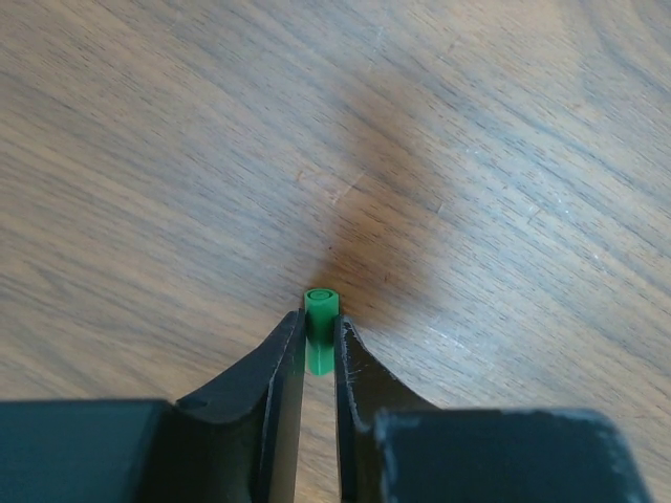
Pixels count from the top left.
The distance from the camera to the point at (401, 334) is 15.2 cm.
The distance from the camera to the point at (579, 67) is 11.7 cm.
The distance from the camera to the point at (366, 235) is 14.1 cm.
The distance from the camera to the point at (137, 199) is 14.5 cm.
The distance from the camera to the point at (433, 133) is 12.7 cm.
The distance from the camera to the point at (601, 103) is 11.9 cm.
